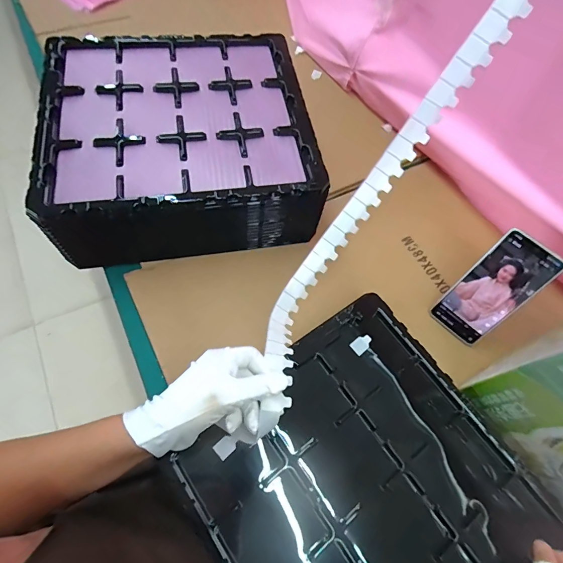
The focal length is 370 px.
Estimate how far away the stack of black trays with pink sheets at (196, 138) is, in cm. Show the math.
Edge pixels: (28, 177), (329, 177)
Actual size ≈ 46.3 cm
Size in pixels = 329 - 28 = 301 px
Depth = focal length × actual size / size in pixels = 370 × 46.3 / 301 = 56.9 cm
